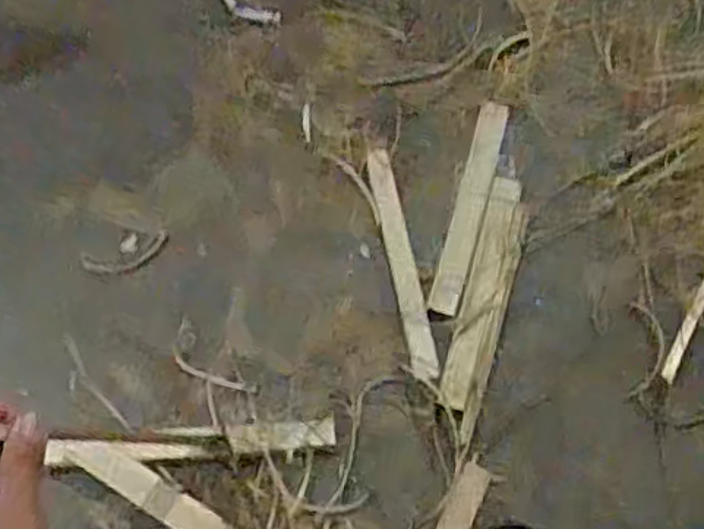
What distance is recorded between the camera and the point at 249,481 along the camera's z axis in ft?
2.06

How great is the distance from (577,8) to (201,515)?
59.5cm

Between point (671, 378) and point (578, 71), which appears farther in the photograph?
point (578, 71)

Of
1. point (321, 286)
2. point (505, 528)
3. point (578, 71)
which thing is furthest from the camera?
point (578, 71)

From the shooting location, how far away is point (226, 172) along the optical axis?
75.6 centimetres

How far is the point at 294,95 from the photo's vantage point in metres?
0.79

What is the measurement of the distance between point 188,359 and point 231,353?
0.115 feet

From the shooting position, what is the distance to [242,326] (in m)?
0.69

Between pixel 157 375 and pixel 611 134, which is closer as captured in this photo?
pixel 157 375

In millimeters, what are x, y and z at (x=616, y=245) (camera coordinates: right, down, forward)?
(236, -17, 722)

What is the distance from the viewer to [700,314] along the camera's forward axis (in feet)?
2.24

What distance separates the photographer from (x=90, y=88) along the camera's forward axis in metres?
0.80

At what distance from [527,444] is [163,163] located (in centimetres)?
40.5

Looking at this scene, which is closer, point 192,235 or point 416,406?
point 416,406

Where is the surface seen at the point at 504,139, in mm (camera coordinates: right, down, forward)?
(143, -117, 766)

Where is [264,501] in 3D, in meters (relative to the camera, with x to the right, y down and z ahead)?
(-0.066, 0.178, 0.623)

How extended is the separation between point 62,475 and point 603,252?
47.7 cm

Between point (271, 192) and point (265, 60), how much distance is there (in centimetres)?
14.4

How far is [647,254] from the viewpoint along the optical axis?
716 mm

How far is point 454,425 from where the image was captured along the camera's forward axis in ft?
2.14

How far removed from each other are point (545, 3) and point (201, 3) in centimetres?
34.4

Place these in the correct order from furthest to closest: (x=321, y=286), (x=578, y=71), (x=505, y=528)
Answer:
(x=578, y=71)
(x=321, y=286)
(x=505, y=528)

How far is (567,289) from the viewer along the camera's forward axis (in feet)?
2.31
